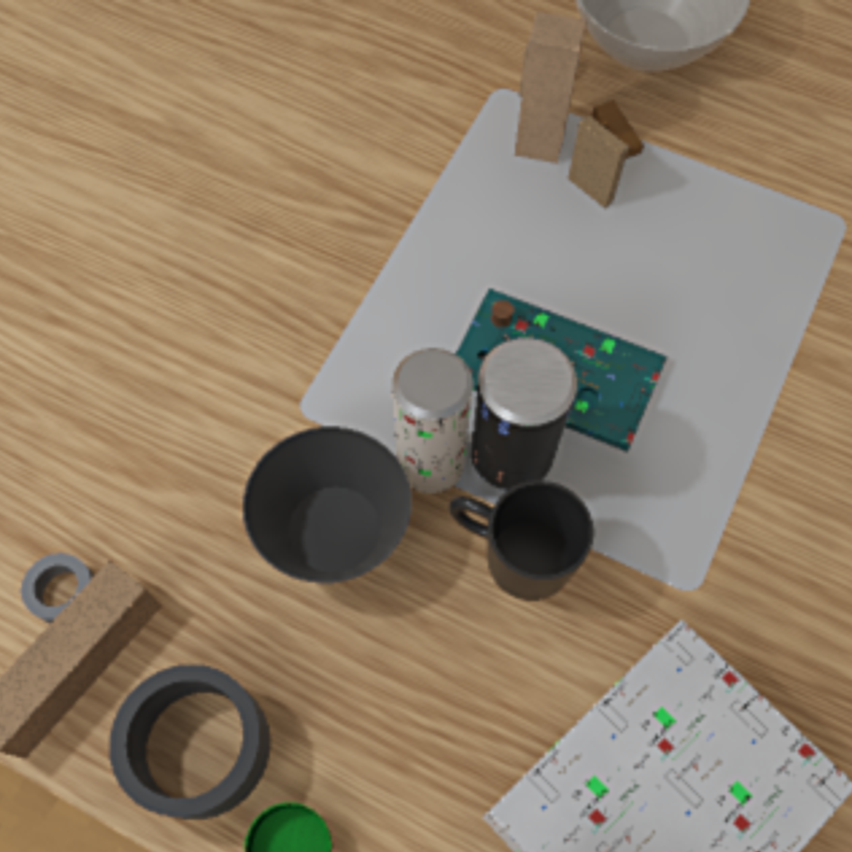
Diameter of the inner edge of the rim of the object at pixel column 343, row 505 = 0.117 meters
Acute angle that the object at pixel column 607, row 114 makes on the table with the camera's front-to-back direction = 24°
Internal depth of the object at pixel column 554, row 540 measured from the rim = 0.063 meters
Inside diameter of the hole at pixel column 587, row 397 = 0.019 meters
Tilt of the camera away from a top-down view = 27°
